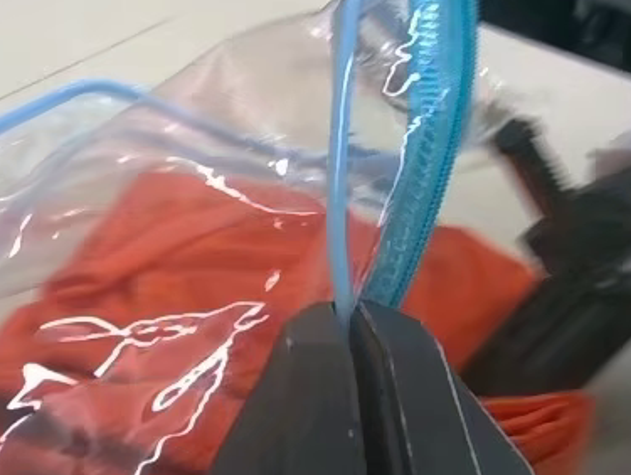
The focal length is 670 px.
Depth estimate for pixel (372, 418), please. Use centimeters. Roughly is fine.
7 centimeters
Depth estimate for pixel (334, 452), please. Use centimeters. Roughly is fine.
6 centimeters
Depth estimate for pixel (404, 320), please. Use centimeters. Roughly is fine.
8 centimeters
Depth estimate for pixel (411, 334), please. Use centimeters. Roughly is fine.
8 centimeters
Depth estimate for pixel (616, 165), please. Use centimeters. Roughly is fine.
20 centimeters
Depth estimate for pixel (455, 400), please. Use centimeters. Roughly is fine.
7 centimeters
